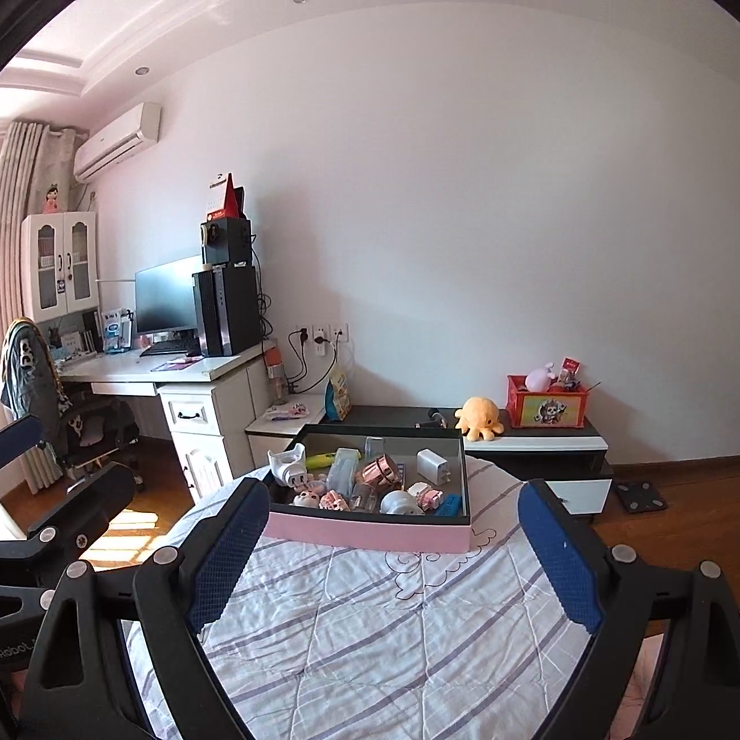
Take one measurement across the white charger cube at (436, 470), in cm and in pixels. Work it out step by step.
Real span ≈ 6.2 cm
Endpoints: (416, 456), (449, 479)
Span in pixels = √((449 - 416)² + (479 - 456)²) = 40 px
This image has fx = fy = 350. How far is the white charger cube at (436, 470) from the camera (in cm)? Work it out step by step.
Distance = focal length × real span / span in pixels = 350 × 6.2 / 40 = 54.2 cm
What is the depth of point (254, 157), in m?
1.356
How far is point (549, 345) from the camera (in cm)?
145.3
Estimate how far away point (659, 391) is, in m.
1.420
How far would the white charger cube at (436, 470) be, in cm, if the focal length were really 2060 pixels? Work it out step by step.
Distance = focal length × real span / span in pixels = 2060 × 6.2 / 40 = 319.3 cm
